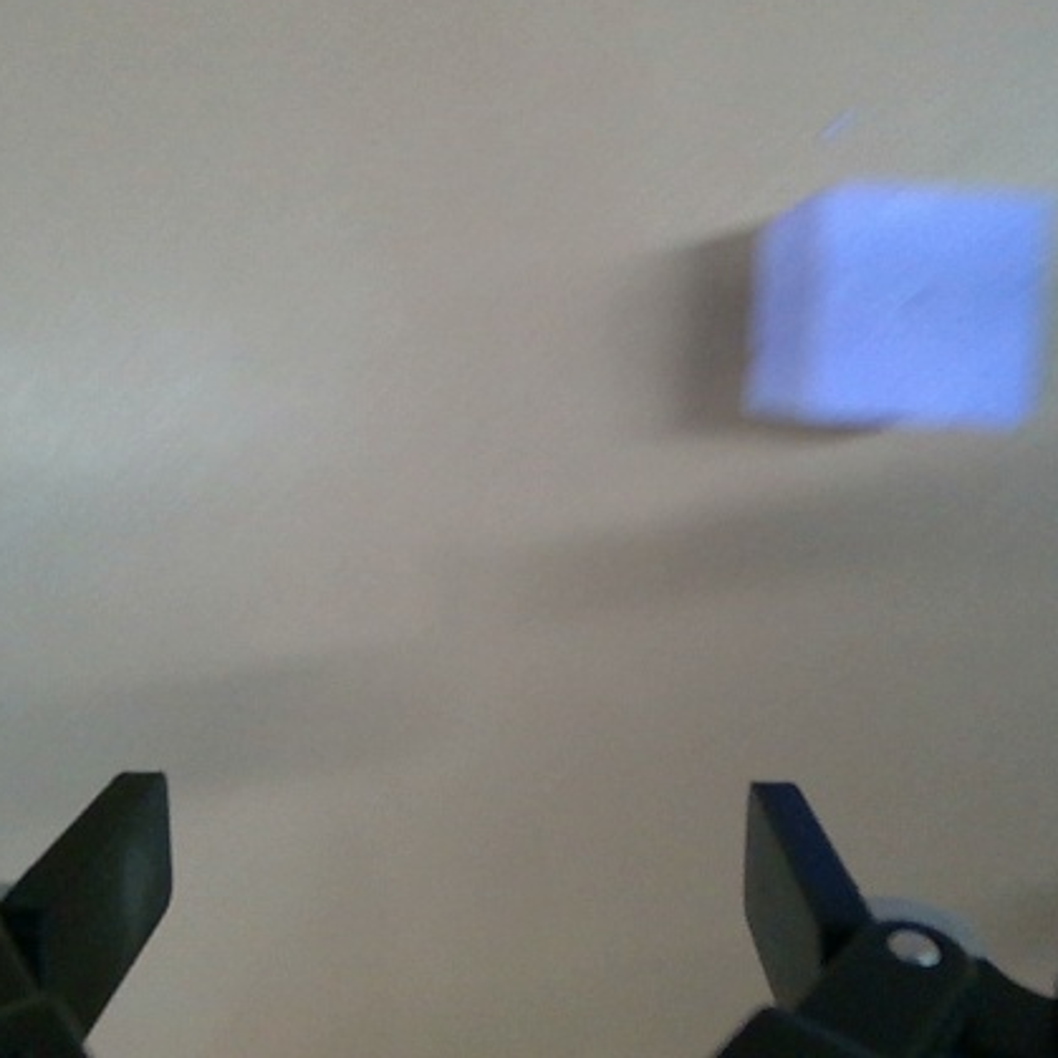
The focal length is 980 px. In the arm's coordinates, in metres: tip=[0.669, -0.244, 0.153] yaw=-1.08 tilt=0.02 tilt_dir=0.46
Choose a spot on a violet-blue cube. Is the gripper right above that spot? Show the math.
Violet-blue cube: at (897, 289)
Going straight down, the gripper lands at: (489, 618)
Gap right in the picture ≈ 0.109 m
Gap up in the picture ≈ 0.098 m
Picture right, in the arm's axes = (cos(yaw), sin(yaw)) = (cos(-1.08), sin(-1.08)) = (0.471, -0.882)
Picture up, in the arm's axes = (-sin(yaw), cos(yaw)) = (0.882, 0.471)
Move = gap right × picture right + gap up × picture up = 0.109 × (0.471, -0.882) + 0.098 × (0.882, 0.471) = (0.138, -0.050) m
Goal = tip + move = (0.669, -0.244) + (0.138, -0.050) = (0.807, -0.294) m
Length of the move = √(0.138² + (-0.050)²) = 0.147 m
Lined up (within 0.02 m)? 0.147 ≥ 0.02, so no
